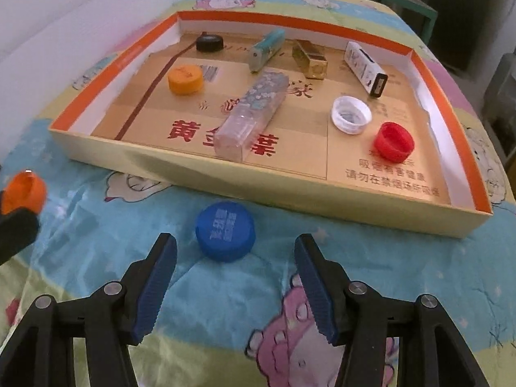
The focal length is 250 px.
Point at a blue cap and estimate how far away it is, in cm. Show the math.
Position in the image: (225, 230)
Opposite edges: (220, 202), (229, 262)
Size in the image = √((229 - 220)² + (262 - 202)²) = 61 px
True size ≈ 3.1 cm
Depth = focal length · true size / size in the image = 250 · 3.1 / 61 = 12.7 cm
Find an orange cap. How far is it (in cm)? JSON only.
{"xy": [24, 192], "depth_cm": 10.0}
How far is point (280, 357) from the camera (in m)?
0.092
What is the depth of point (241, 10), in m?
0.358
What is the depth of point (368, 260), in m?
0.117
